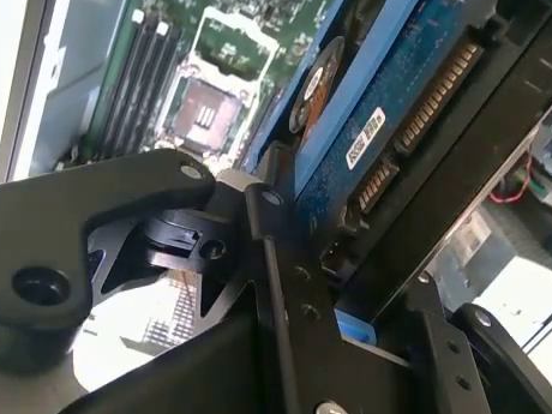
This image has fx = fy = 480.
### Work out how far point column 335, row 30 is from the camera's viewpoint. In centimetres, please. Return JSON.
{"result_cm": 17.1}

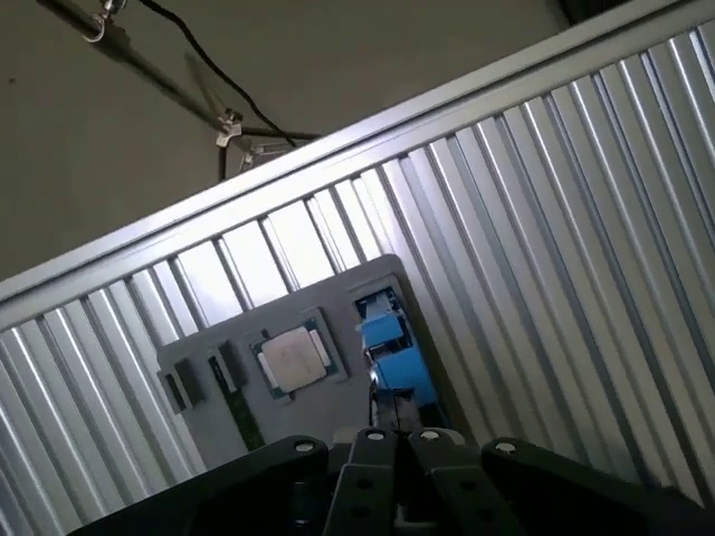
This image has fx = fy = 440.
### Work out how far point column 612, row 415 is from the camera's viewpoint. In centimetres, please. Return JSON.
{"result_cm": 34.6}

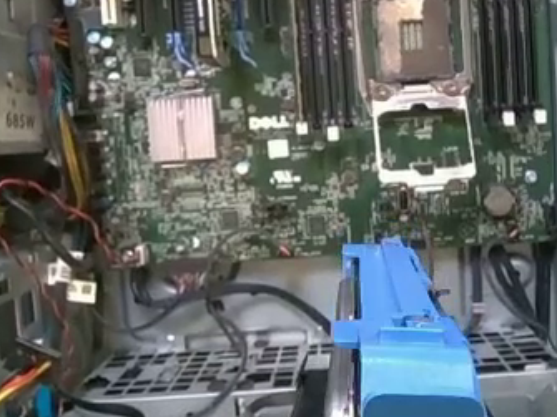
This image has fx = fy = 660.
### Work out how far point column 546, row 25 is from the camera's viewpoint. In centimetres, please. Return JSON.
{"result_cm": 43.4}

